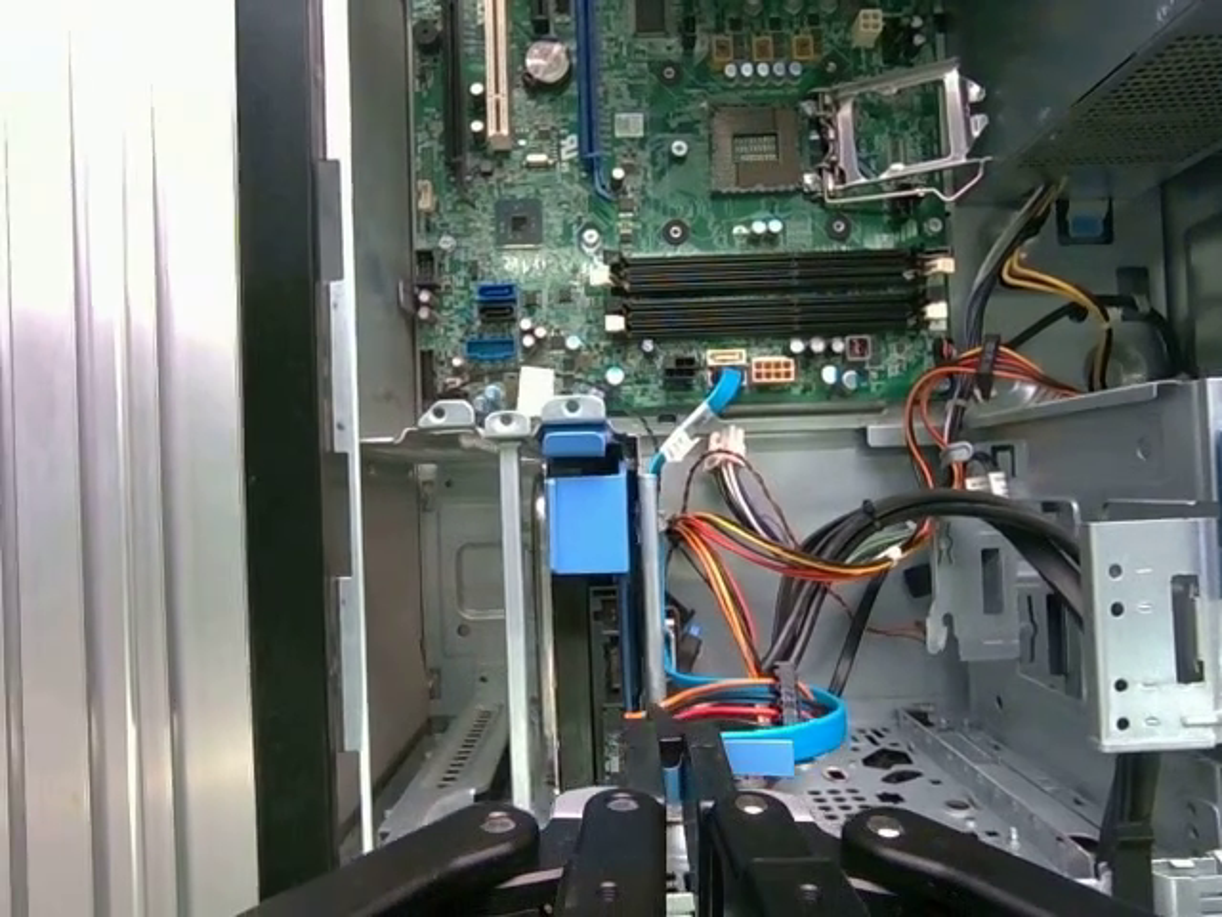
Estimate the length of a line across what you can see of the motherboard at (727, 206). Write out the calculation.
True size ≈ 24.9 cm
Edge pixels: (415, 206), (946, 206)
Apparent size = 946 - 415 = 531 px
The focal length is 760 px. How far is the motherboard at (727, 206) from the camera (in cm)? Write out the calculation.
Distance from the camera = focal length · true size / apparent size = 760 · 24.9 / 531 = 35.6 cm
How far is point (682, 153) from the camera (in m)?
0.356
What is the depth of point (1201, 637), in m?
0.202
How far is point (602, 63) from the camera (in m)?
0.360
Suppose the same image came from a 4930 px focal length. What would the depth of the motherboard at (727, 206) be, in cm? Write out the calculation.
Distance from the camera = focal length · true size / apparent size = 4930 · 24.9 / 531 = 231.2 cm
